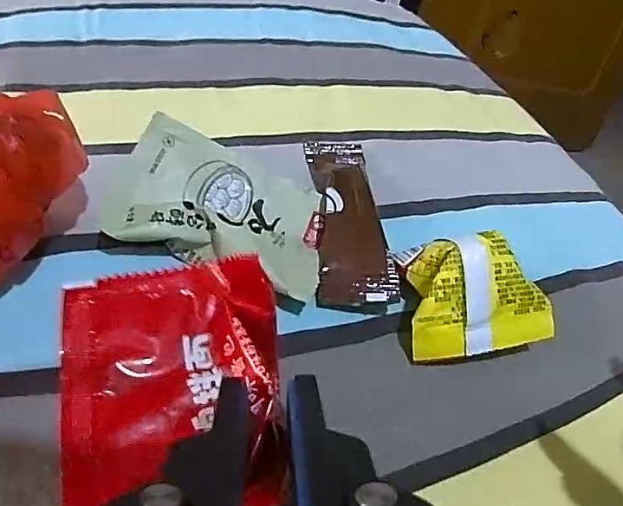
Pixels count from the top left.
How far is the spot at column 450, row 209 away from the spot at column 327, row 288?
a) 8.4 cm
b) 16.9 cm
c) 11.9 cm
a
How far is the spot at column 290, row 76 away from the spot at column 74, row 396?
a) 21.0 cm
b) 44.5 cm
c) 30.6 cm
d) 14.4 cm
a
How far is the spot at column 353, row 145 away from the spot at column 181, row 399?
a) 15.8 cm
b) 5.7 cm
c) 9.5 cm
a
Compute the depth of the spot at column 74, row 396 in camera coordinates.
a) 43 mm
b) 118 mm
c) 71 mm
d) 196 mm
b
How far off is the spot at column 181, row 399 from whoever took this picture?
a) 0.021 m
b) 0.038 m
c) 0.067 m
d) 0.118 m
d
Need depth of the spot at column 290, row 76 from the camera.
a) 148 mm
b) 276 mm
b
